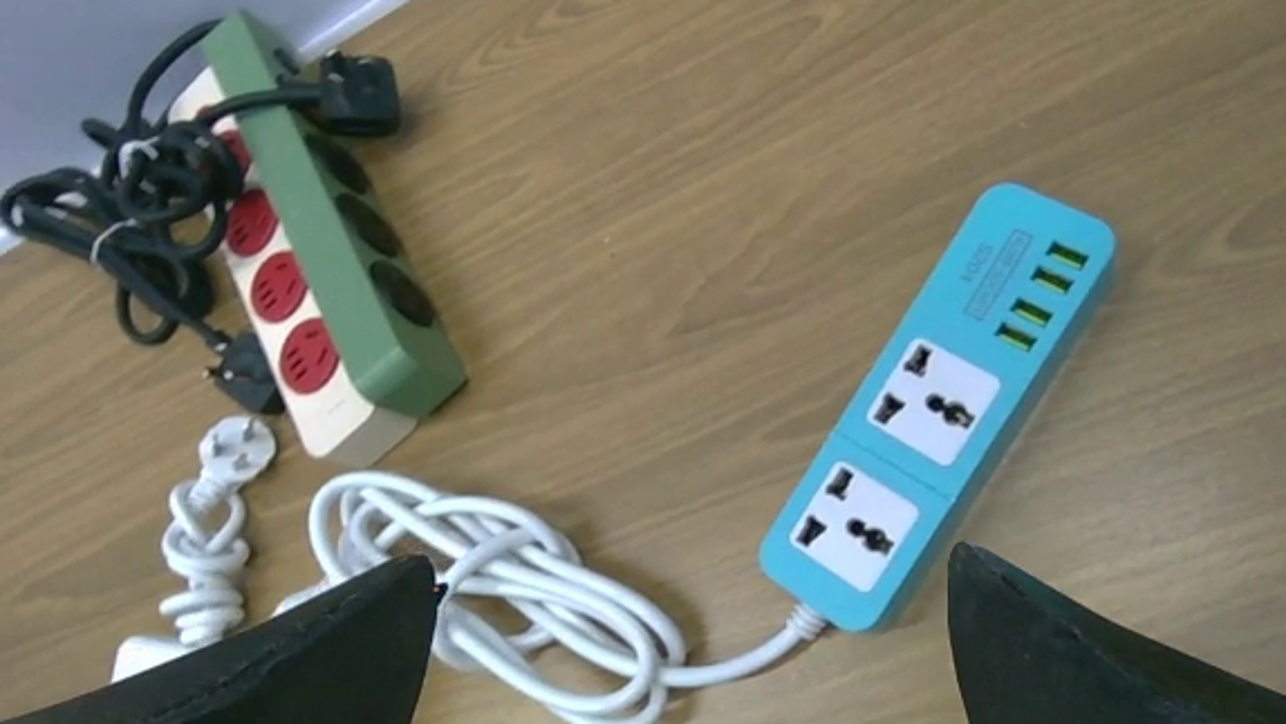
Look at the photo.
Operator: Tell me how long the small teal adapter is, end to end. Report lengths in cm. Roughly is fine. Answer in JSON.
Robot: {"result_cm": 16}
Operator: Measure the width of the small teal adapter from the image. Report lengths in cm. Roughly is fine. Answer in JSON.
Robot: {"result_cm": 5}
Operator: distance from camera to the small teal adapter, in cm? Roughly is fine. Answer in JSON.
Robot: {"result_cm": 29}
